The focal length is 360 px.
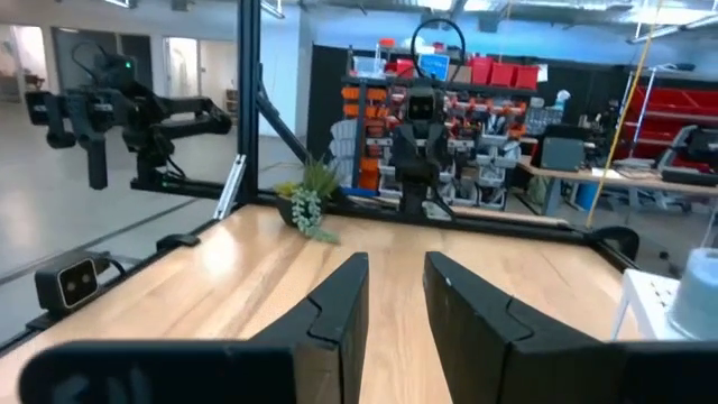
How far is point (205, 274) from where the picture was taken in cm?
49.5

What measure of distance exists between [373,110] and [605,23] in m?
3.655

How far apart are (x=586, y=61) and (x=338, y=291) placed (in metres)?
5.483

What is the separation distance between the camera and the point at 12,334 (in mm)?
363

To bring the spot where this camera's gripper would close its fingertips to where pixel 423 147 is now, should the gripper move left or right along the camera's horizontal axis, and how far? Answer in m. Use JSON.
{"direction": "right", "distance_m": 0.088}

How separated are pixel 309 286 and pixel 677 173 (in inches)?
107.45

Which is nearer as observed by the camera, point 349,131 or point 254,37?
point 254,37

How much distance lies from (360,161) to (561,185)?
145.9cm

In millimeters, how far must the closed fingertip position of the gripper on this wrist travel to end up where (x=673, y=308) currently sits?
216

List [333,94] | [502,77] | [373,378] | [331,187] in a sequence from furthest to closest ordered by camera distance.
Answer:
[333,94]
[502,77]
[331,187]
[373,378]

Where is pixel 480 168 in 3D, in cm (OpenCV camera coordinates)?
(76.3, -22.1, 230.2)

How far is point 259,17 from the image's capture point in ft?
2.359

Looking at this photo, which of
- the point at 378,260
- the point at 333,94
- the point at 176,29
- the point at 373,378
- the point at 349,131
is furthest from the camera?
the point at 176,29

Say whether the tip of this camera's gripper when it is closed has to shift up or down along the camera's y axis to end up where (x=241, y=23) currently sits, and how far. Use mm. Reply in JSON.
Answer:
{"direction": "up", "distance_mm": 374}

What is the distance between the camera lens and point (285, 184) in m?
0.692

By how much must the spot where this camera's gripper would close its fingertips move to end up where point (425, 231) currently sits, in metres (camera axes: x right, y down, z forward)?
(0.123, 0.040, 0.639)

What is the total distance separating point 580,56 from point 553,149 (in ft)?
10.314

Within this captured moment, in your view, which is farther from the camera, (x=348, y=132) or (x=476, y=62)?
(x=348, y=132)

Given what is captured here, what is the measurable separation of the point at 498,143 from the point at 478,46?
9.701ft

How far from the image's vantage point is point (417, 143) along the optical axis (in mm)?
583

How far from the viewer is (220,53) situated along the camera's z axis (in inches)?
175.89

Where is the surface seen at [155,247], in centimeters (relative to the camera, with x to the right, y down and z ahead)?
(-32.9, 7.0, 57.5)

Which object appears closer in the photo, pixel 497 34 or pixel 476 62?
pixel 476 62

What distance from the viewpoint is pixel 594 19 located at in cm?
432.5

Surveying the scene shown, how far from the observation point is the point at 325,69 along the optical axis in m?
3.944

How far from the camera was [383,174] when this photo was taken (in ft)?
7.909

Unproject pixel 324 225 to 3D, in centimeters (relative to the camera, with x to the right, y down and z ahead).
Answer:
(-7.2, 4.3, 72.8)
